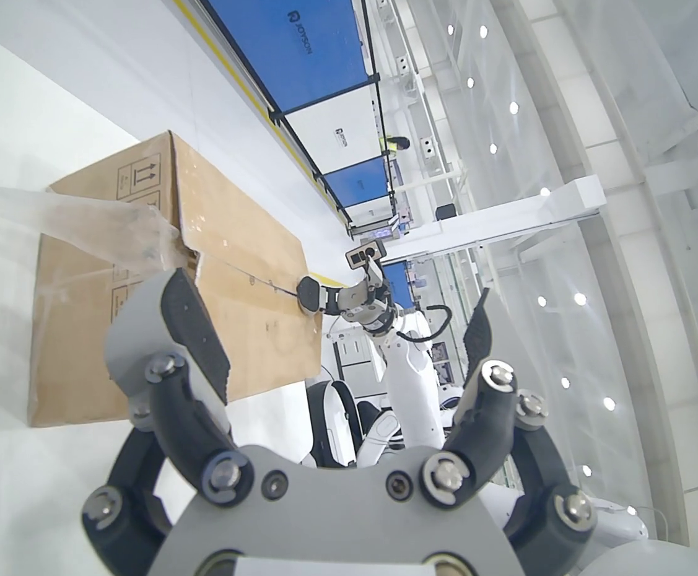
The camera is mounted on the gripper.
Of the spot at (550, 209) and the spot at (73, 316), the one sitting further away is the spot at (550, 209).
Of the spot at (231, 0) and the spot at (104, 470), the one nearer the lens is the spot at (104, 470).
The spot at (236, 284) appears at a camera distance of 299 mm.
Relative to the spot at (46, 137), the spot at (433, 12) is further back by 6287 mm.
